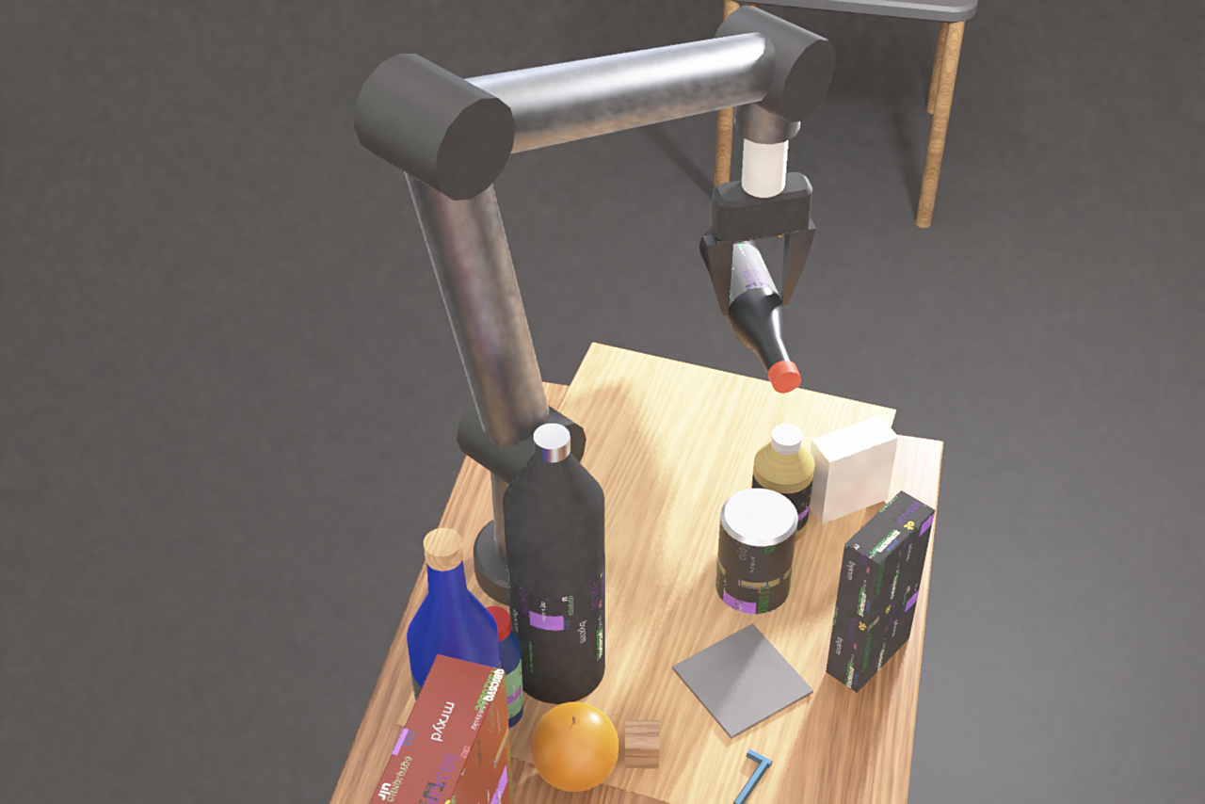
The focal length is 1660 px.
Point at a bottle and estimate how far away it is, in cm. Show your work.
Pixel: (556, 570)
Endpoints: (506, 563), (604, 563)
Size in pixels = 604 - 506 = 98 px
Physical size ≈ 8.5 cm
Depth = focal length * physical size / size in pixels = 1660 * 8.5 / 98 = 144.0 cm
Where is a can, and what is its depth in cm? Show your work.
Pixel: (755, 551)
Endpoints: (749, 614), (762, 488)
Size in pixels = sqrt((762 - 749)^2 + (614 - 488)^2) = 127 px
Physical size ≈ 12.6 cm
Depth = focal length * physical size / size in pixels = 1660 * 12.6 / 127 = 164.7 cm
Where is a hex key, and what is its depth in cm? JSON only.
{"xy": [754, 777], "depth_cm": 148.7}
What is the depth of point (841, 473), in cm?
167.4
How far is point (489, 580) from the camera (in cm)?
162.5
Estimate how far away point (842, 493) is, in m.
1.70
